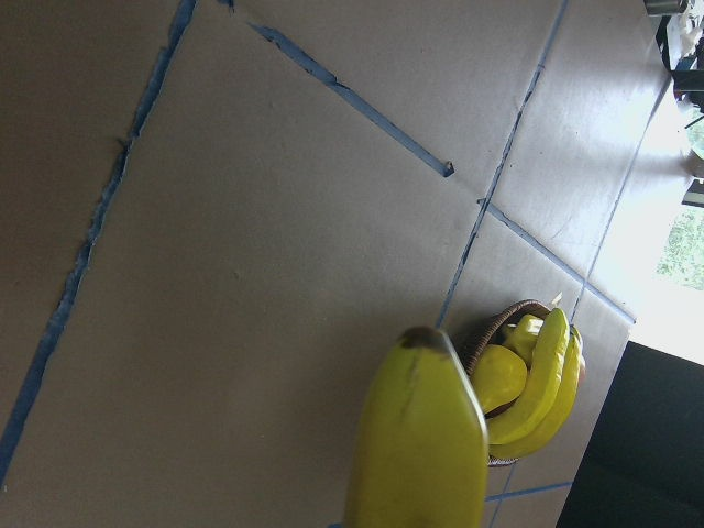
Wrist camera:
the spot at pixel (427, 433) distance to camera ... 117 mm.
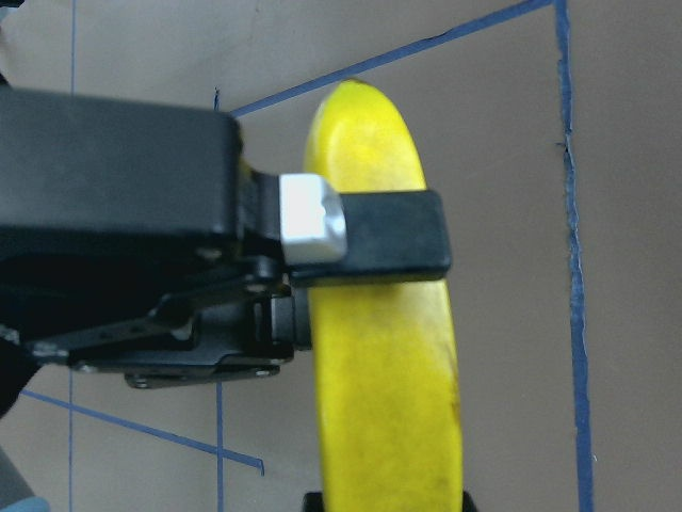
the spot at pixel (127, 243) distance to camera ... 80 mm.
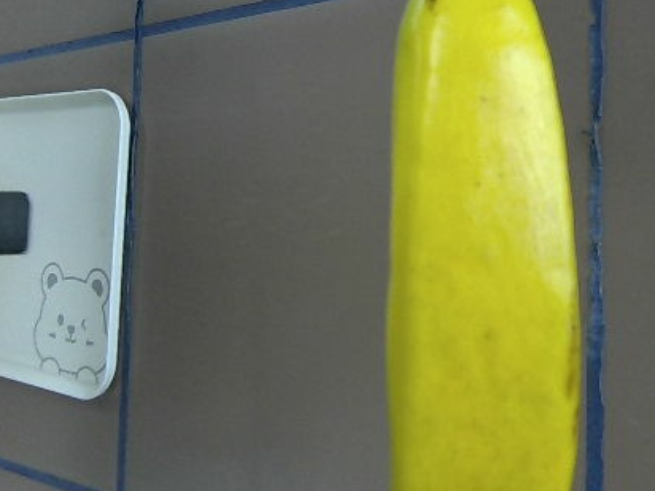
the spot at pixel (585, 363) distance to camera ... 402 mm.
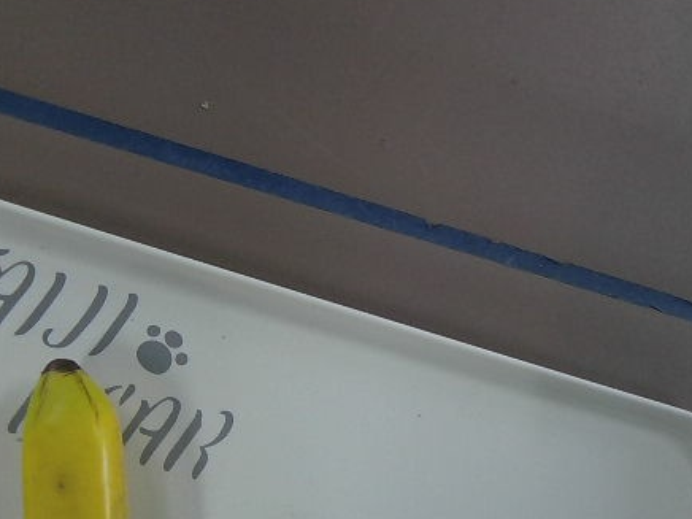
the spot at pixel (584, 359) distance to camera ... 340 mm.
